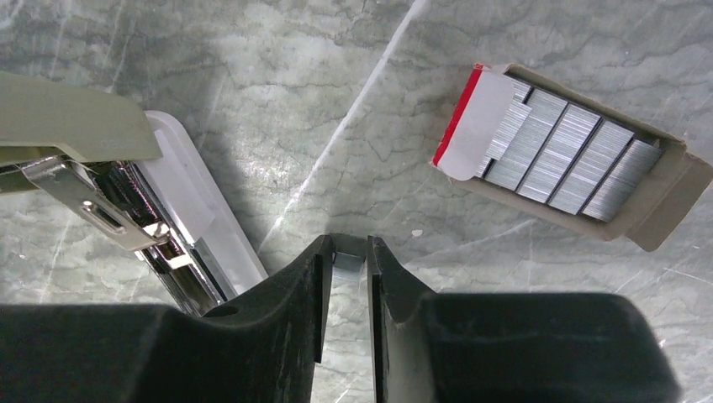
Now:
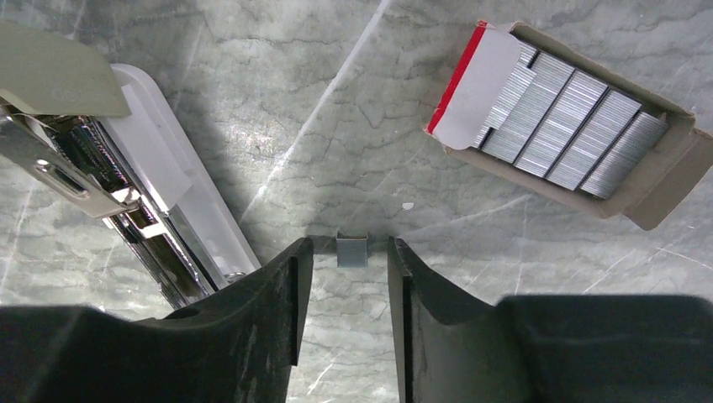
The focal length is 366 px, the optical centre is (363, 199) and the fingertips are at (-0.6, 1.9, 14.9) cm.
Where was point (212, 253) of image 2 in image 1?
[232, 282]
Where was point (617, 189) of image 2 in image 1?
[618, 212]
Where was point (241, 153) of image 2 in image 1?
[260, 187]
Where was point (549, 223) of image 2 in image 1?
[554, 246]
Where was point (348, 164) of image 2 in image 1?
[359, 195]
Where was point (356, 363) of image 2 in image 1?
[371, 388]
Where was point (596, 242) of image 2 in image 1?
[603, 263]
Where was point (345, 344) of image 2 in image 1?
[360, 369]
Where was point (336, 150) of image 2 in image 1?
[348, 182]
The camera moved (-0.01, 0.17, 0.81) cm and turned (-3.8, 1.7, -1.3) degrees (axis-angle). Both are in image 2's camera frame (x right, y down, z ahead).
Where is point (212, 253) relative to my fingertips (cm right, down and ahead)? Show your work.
In image 1: (232, 282)
Lens distortion: small
With the camera's turn undone = (232, 282) rotated by (3.8, -1.7, 1.3) degrees = (220, 255)
Shift in x = 220 - 212 = 8 px, too small to triangulate
Depth: about 13.2 cm
Right of the camera = (x - centre x) * depth / focal length = (212 - 363) * 13.2 / 366 = -5.4 cm
Down from the camera = (y - centre y) * depth / focal length = (253 - 199) * 13.2 / 366 = 1.9 cm
From the fingertips = (right, down, depth) - fingertips = (-5.4, 1.9, 13.2) - (-0.6, 1.9, 14.9) = (-4.8, 0.0, -1.7) cm
Would the fingertips close on that exact spot? maybe
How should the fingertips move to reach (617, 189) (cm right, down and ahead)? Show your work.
In image 1: (618, 212)
Lens distortion: small
With the camera's turn undone = (618, 212) rotated by (3.8, -1.7, 1.3) degrees = (602, 193)
Shift in x = 602 - 617 = -15 px
Pixels from centre = 602 - 363 = 239 px
Depth = (focal length * move right - pixels from centre * move ahead) / shift = (366 * (-0.01) - 239 * 0.81) / (-15) = (-3.66 - 193.59) / (-15) = -197.25 / (-15) = 13.2 cm
Right of the camera = (x - centre x) * depth / focal length = (617 - 363) * 13.2 / 366 = 9.2 cm
Down from the camera = (y - centre y) * depth / focal length = (189 - 199) * 13.2 / 366 = -0.4 cm
From the fingertips = (right, down, depth) - fingertips = (9.2, -0.4, 13.2) - (-0.6, 1.9, 14.9) = (9.8, -2.3, -1.7) cm
Would the fingertips close on that exact spot? no
